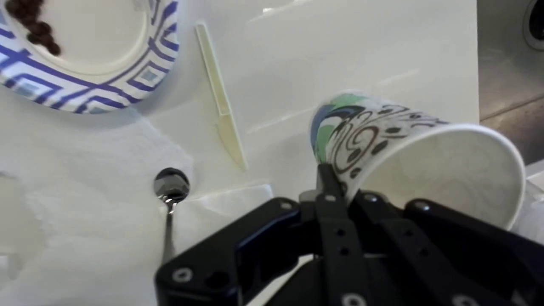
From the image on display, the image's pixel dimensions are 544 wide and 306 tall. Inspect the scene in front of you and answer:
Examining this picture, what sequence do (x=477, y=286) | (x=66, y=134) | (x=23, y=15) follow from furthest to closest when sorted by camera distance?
(x=66, y=134)
(x=23, y=15)
(x=477, y=286)

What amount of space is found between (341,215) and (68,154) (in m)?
0.282

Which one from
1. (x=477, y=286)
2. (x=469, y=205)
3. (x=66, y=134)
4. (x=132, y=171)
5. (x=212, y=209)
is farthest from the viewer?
(x=212, y=209)

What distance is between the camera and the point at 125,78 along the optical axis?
0.257 metres

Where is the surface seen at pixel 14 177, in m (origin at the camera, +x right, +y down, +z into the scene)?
(-0.243, 0.021, 0.293)

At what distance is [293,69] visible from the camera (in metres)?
0.295

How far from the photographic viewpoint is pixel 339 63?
300 mm

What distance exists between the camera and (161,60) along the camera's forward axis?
24.1 centimetres

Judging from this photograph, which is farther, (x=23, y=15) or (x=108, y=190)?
(x=108, y=190)

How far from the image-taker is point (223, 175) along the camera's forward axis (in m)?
0.332

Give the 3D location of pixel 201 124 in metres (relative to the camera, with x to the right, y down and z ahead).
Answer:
(-0.071, -0.029, 0.303)

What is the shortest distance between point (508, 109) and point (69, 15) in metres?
0.688

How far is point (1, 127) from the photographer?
27.1 cm

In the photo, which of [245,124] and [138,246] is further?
[138,246]

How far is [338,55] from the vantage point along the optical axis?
296 millimetres

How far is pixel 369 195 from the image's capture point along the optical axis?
12.9 centimetres

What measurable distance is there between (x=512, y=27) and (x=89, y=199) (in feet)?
2.108

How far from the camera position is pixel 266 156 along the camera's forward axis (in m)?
0.331

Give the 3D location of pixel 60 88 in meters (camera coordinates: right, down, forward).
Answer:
(-0.167, -0.052, 0.244)

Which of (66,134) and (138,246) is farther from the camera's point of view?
(138,246)

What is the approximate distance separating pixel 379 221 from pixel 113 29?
25.5cm

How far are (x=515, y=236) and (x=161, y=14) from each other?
0.246m

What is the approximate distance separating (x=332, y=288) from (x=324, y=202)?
0.175ft
